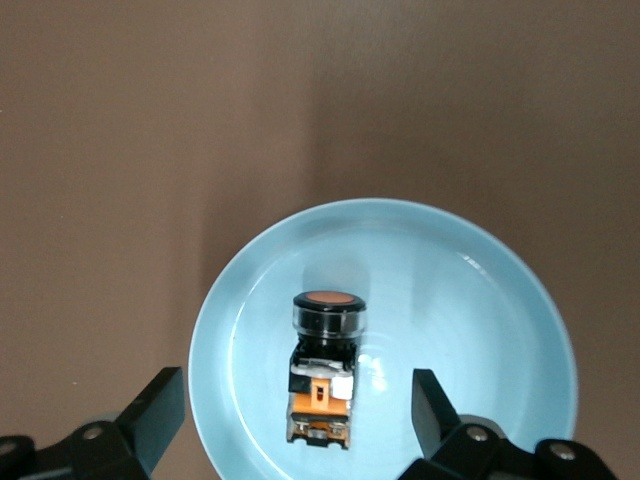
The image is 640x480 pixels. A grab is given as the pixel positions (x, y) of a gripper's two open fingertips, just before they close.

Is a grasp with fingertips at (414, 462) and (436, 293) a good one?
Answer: No

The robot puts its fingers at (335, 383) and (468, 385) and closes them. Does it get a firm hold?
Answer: No

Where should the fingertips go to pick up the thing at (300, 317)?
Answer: [[276, 354], [380, 362]]

